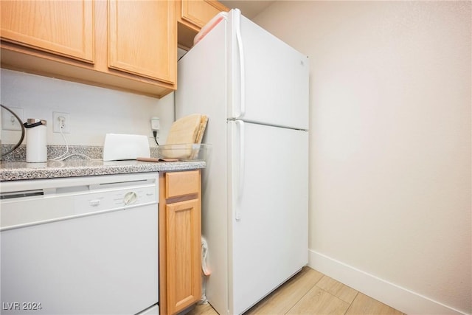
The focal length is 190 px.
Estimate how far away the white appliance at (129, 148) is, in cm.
123.0
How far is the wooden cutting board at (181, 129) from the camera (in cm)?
118.0
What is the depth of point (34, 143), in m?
0.95
